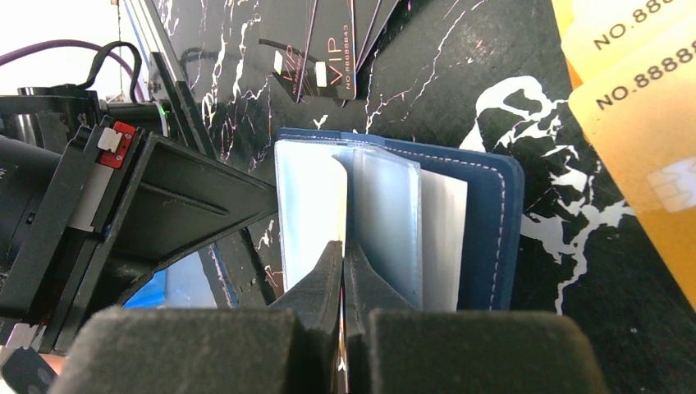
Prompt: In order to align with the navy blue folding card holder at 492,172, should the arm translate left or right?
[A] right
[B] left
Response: [A]

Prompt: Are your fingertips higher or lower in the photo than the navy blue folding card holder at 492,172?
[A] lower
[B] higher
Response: [A]

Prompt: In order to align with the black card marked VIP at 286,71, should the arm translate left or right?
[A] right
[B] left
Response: [B]

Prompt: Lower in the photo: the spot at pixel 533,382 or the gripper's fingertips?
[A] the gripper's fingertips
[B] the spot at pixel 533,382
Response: [B]

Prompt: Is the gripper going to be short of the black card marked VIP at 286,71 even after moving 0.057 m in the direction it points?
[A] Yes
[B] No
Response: [A]

